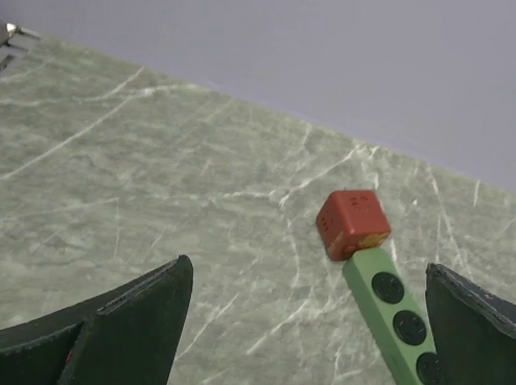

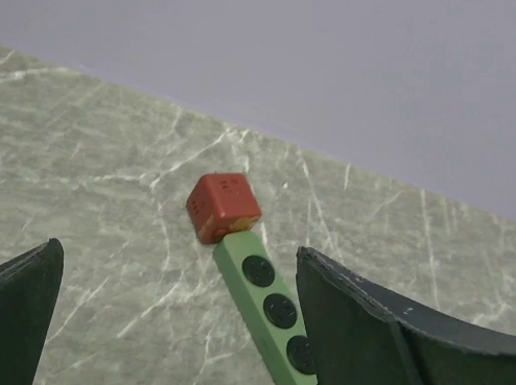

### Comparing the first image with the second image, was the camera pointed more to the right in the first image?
no

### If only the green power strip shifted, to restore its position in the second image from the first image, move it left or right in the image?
left

